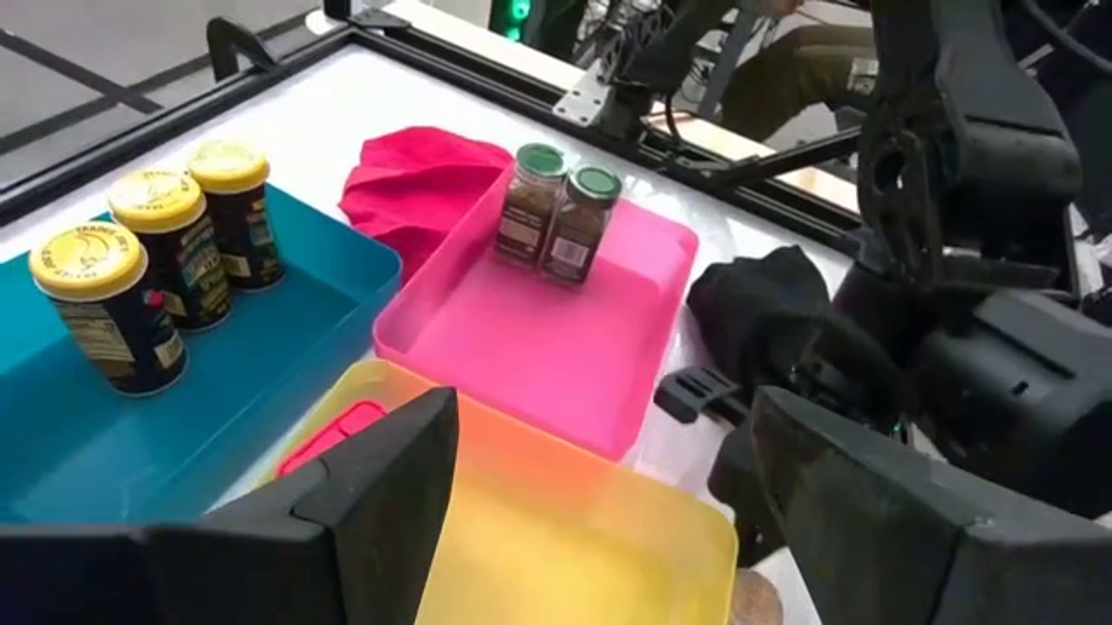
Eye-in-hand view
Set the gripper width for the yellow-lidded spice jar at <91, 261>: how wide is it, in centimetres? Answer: 5.5 centimetres
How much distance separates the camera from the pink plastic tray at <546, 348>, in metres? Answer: 0.472 metres
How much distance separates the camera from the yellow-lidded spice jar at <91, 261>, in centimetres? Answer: 29.9 centimetres
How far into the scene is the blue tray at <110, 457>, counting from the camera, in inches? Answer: 13.4 inches
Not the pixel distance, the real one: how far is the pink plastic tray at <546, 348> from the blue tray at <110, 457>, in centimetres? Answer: 30.1 centimetres
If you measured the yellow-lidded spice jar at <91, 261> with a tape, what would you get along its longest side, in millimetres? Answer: 114 millimetres
